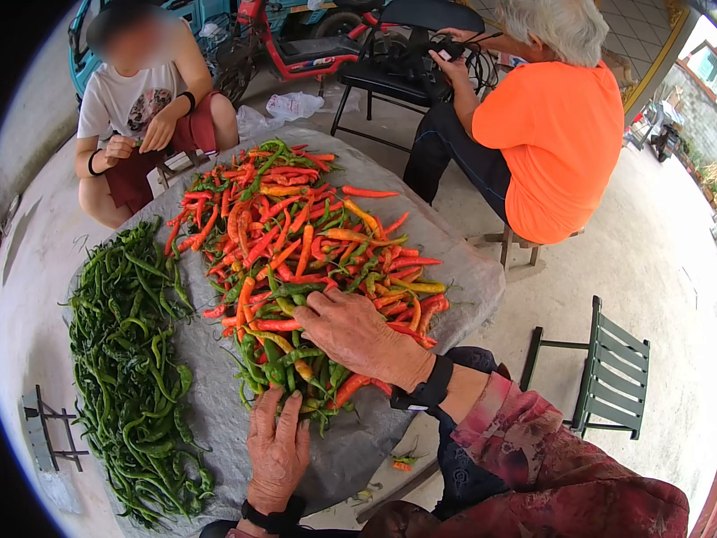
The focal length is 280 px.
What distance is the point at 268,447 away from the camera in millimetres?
250

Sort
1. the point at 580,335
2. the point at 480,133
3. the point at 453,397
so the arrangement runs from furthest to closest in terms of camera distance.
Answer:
the point at 580,335
the point at 480,133
the point at 453,397

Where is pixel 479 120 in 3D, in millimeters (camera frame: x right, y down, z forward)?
(256, -332, 500)

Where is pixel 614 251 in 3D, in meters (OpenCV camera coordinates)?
(1.602, -0.127, 1.177)

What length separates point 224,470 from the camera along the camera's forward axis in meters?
0.299

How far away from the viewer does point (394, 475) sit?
0.627m

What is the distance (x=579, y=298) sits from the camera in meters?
0.966

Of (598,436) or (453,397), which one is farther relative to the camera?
(598,436)

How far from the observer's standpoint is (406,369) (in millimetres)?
273

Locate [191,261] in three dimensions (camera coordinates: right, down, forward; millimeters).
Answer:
(-352, -18, 502)

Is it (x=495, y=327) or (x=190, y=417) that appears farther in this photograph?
(x=495, y=327)

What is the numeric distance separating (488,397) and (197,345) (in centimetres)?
45.3

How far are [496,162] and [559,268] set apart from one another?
0.760 metres

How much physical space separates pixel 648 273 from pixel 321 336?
2258 millimetres

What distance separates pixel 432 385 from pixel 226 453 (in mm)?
329

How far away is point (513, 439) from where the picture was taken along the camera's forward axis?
231 millimetres

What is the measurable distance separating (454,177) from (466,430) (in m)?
1.168

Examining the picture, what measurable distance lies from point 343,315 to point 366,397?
15.8cm

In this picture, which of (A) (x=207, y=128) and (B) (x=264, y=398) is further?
(A) (x=207, y=128)

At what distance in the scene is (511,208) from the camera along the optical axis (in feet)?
2.112

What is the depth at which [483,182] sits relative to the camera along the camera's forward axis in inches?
26.30

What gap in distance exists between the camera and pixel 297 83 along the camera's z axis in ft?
4.814

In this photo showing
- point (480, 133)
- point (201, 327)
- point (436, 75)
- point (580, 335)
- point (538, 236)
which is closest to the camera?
point (201, 327)
